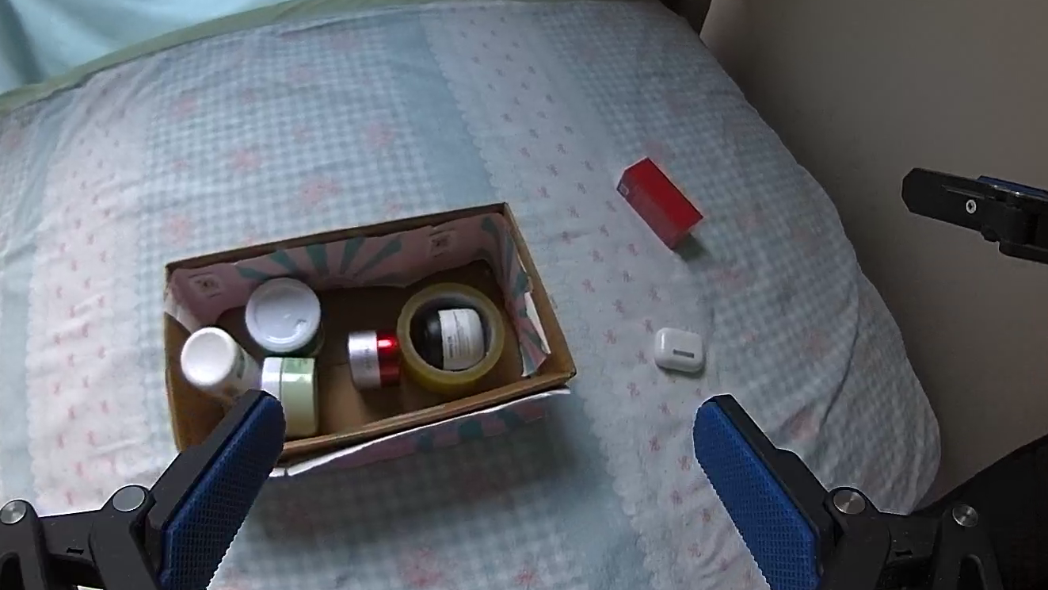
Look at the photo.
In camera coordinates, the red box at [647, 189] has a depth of 537 millimetres.
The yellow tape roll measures 95 millimetres across.
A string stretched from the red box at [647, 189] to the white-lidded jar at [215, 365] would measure 471 millimetres.
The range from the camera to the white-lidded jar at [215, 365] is 308 millimetres.
